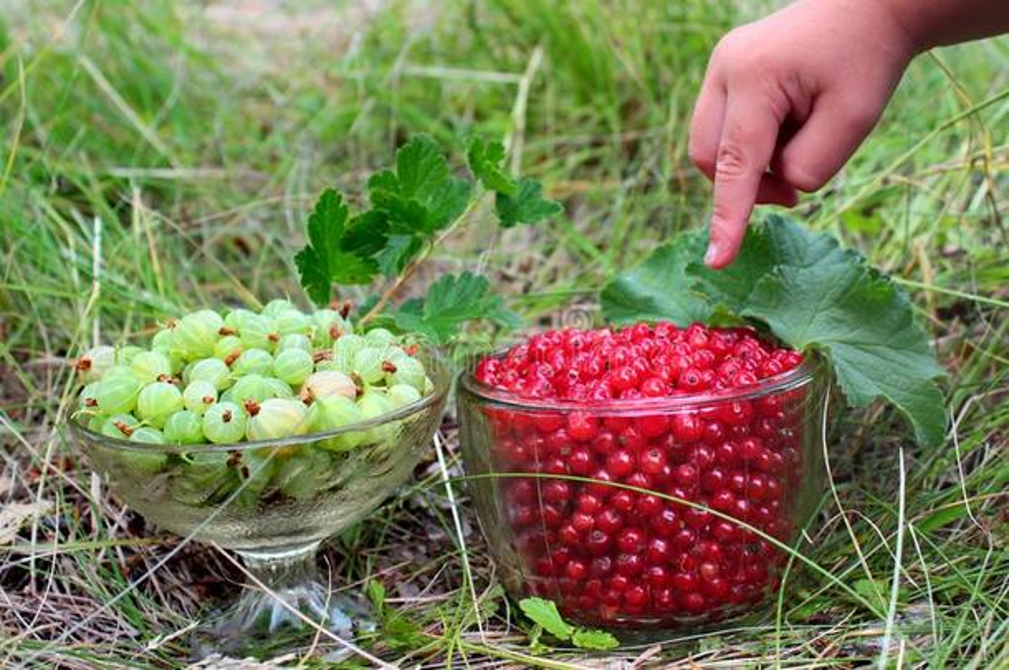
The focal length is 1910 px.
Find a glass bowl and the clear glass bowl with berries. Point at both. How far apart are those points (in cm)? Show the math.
Glass bowl: pixel (272, 507), depth ≈ 61.4 cm
Clear glass bowl with berries: pixel (262, 450), depth ≈ 59.8 cm
Gap across the image ≈ 1.9 cm
Depth gap = 61.4 - 59.8 = 1.6 cm
Distance = sqrt(gap across the image^2 + depth gap^2) = sqrt(1.9^2 + 1.6^2) = 2.5 cm
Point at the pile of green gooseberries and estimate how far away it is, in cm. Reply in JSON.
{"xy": [248, 392], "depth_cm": 61.5}
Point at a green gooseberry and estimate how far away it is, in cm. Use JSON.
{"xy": [277, 419], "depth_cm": 60.3}
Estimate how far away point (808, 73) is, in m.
0.61
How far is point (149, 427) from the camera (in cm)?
61.5
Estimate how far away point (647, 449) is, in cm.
62.0
